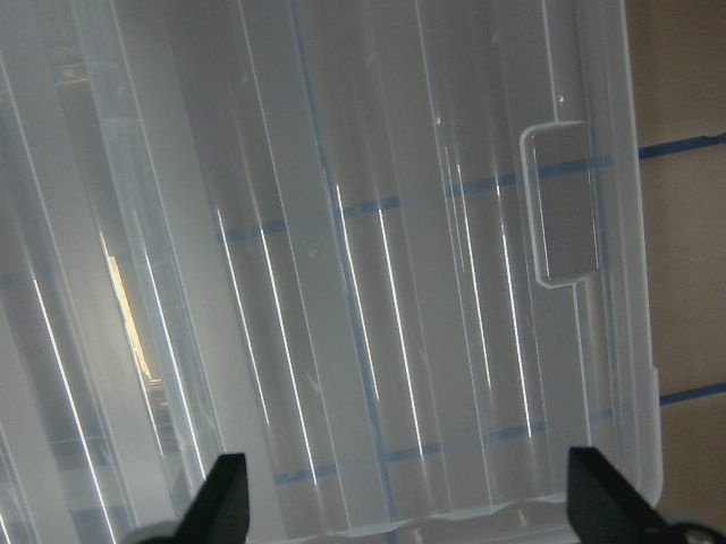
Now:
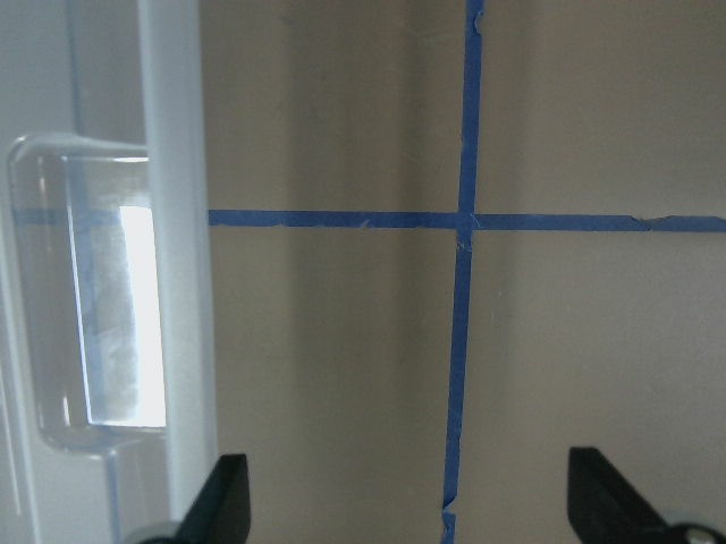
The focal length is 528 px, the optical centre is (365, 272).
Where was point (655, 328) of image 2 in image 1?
out of view
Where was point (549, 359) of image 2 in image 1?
[666, 249]
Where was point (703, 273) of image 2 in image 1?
out of view
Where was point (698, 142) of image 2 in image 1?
out of view
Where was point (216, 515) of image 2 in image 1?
on the gripper
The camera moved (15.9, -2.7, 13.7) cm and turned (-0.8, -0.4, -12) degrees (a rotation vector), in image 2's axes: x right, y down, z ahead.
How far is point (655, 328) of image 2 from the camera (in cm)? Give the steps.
In image 1: out of view, so can't triangulate
Depth ≈ 34.2 cm
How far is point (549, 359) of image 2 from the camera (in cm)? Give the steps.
In image 1: (666, 249)
Lens distortion: small
Without the rotation = (666, 249) rotated by (0.8, 0.4, 12) degrees = (670, 305)
Parallax in x = 670 - 549 = 121 px
Pixels from centre = 670 - 365 = 305 px
Depth = (focal length × move right - pixels from centre × move ahead) / parallax = (528 × 15.9 - 305 × 13.7) / 121 = (8395.2 - 4178.5) / 121 = 4216.7 / 121 = 34.8 cm
